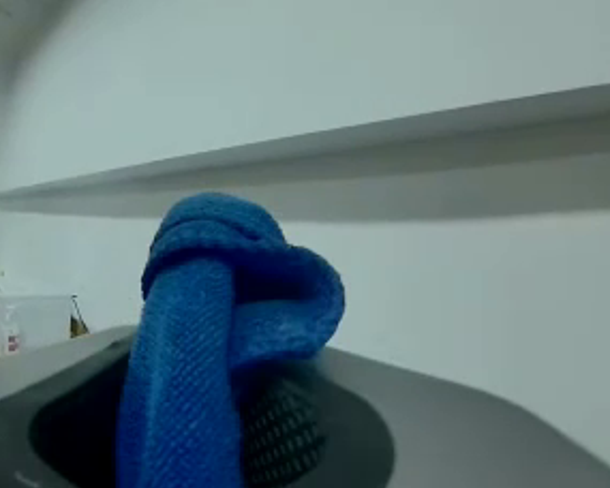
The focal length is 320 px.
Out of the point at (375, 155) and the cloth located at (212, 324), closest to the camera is the cloth located at (212, 324).
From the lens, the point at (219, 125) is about 68.3 centimeters away.
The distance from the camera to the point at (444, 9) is 46.9 centimeters.
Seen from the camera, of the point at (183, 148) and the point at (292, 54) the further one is the point at (183, 148).
